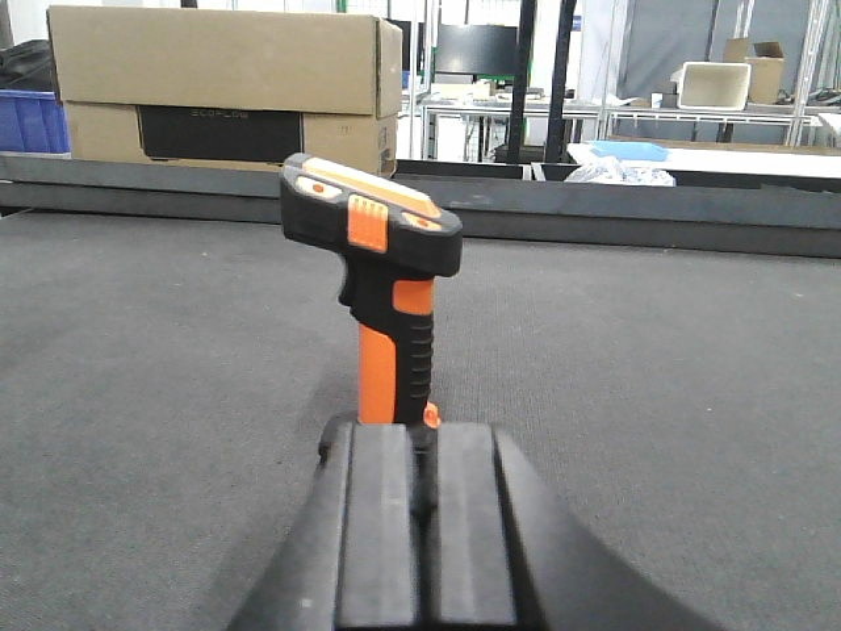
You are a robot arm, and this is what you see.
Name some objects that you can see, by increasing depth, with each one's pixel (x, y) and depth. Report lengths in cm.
- orange black barcode scanner: [392, 239]; 33.8 cm
- brown cardboard box: [234, 90]; 95.0 cm
- blue plastic crate: [30, 121]; 166.2 cm

